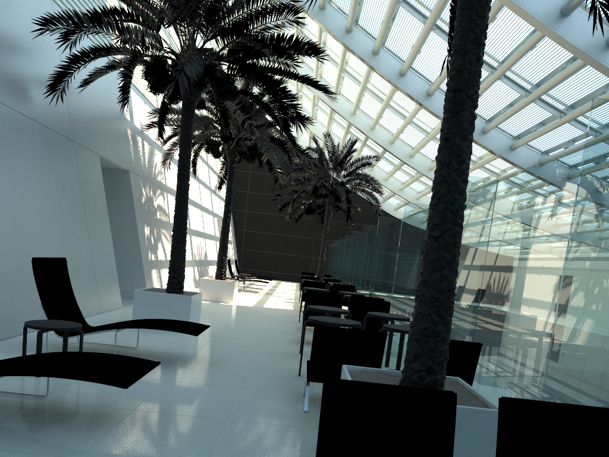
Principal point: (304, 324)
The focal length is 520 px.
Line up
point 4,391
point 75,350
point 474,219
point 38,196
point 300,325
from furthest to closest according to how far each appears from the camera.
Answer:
point 300,325
point 38,196
point 75,350
point 474,219
point 4,391

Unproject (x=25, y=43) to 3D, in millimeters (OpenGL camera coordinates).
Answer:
(-4472, 4512, -8321)

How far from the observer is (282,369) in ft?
22.9

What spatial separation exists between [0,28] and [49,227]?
288 centimetres

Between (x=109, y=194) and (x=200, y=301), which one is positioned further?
(x=109, y=194)

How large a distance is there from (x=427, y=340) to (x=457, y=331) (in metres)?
2.58

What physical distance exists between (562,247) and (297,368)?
3790mm

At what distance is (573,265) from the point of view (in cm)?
328

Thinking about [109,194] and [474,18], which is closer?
[474,18]

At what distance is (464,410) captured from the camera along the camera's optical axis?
11.1 feet

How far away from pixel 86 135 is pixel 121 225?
2.99 m

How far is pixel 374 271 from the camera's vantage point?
11760 millimetres

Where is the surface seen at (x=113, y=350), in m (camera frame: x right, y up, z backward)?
(-2.56, -0.34, -6.97)

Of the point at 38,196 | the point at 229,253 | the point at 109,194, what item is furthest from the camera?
the point at 229,253

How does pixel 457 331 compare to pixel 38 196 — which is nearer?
pixel 457 331

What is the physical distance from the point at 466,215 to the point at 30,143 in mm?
6702

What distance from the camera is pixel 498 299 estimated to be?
5580 millimetres

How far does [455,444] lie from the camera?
3.42 meters

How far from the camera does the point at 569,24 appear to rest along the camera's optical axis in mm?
8839

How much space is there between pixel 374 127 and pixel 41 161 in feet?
48.8

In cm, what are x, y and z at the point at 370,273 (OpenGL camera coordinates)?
(187, 145, -1459)

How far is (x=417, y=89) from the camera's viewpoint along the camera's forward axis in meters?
14.8

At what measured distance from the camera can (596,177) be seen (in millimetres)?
3213
